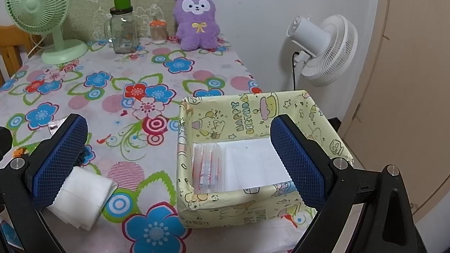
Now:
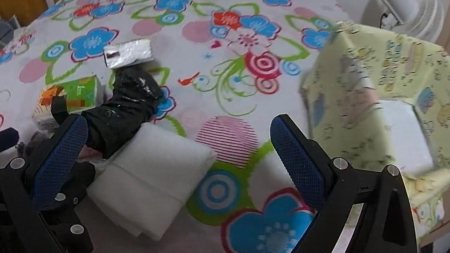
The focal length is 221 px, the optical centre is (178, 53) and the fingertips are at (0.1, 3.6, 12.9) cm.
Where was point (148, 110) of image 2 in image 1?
[78, 160]
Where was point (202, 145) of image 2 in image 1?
[109, 179]
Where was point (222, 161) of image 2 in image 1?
[121, 187]
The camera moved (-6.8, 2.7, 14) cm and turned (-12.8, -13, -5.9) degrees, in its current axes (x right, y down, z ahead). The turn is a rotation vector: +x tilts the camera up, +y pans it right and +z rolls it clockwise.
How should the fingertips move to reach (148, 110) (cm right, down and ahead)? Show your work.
In image 1: (78, 160)
Lens distortion: too large to triangulate
Estimated depth: about 20.3 cm
Right of the camera: about -2.8 cm
Down from the camera: about 5.4 cm
Offset = (right, down, depth) - fingertips = (-2.8, 5.4, 20.3) - (0.1, 3.6, 12.9) = (-2.9, 1.8, 7.4) cm
Between the fingers? no
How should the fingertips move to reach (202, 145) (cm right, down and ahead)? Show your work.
In image 1: (109, 179)
Lens distortion: too large to triangulate
Estimated depth: about 16.6 cm
Right of the camera: about 1.9 cm
Down from the camera: about 7.5 cm
Offset = (right, down, depth) - fingertips = (1.9, 7.5, 16.6) - (0.1, 3.6, 12.9) = (1.8, 3.9, 3.7) cm
Between the fingers? no
